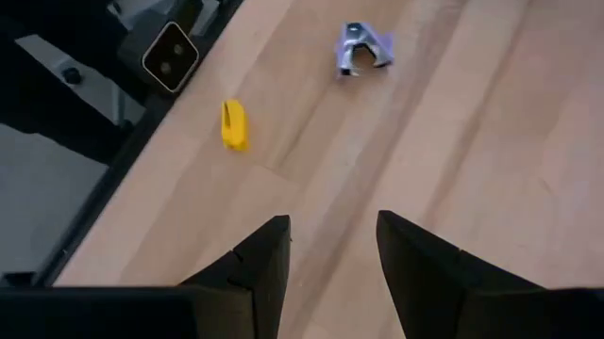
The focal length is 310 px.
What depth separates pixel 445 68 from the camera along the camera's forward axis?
251mm

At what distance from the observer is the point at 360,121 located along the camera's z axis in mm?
247

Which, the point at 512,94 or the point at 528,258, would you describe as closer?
the point at 528,258

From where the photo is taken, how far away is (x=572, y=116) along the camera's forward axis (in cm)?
22.9

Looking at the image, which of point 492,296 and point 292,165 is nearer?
point 492,296

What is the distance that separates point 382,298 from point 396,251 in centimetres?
14.1

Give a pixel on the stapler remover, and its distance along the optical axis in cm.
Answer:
(363, 47), 25.5 cm

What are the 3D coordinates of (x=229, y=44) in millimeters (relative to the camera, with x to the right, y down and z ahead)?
(-67, -116, 278)

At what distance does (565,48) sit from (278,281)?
11.76 inches

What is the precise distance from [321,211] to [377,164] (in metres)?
0.056

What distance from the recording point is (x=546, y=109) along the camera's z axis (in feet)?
0.763

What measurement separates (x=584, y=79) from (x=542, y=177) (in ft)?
0.293

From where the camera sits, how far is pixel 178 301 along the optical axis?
3.5 cm

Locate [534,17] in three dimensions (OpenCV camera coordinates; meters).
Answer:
(0.193, -0.129, 0.252)

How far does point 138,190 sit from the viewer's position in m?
0.250

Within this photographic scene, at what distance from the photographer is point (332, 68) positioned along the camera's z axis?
26.2 centimetres

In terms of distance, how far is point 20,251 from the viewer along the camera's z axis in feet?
2.956
